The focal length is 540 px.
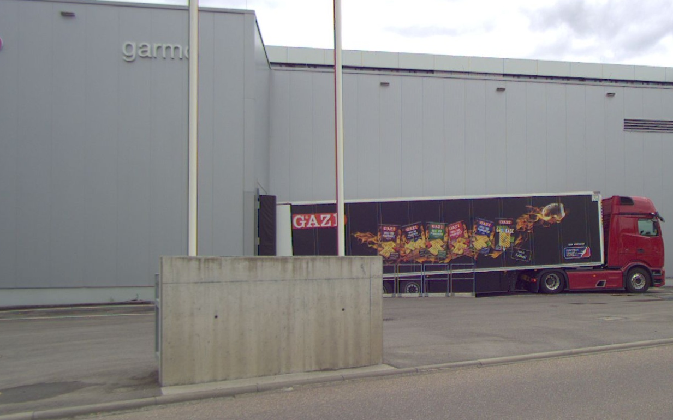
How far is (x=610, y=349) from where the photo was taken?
7632mm

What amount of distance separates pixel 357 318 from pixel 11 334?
7098 millimetres

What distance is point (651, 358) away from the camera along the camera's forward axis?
687 cm

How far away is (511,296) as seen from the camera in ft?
57.1

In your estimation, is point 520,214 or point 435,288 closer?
point 435,288

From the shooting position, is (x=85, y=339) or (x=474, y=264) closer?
(x=85, y=339)

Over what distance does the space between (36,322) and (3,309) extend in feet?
15.7

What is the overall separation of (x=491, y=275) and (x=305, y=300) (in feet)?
50.0

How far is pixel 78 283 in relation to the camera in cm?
1851

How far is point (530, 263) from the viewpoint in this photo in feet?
66.7

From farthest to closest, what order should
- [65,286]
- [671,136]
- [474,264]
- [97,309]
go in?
[671,136] → [474,264] → [65,286] → [97,309]

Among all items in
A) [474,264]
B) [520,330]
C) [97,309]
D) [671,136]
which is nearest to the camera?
[520,330]

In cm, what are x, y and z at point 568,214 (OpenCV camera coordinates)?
(928, 13, 2057)

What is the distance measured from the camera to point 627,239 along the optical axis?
2058cm

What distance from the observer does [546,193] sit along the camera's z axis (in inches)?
811

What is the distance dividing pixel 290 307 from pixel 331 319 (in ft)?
1.84

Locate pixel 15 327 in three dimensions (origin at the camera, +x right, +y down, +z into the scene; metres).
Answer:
(-6.48, 2.32, 11.81)

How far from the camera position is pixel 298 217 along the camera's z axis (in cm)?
2027

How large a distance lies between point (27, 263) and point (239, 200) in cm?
682

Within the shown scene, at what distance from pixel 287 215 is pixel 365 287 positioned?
1339 centimetres

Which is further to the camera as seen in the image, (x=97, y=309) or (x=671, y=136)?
(x=671, y=136)

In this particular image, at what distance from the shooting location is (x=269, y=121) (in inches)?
967

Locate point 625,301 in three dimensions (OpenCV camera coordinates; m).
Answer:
(8.59, 2.58, 14.91)
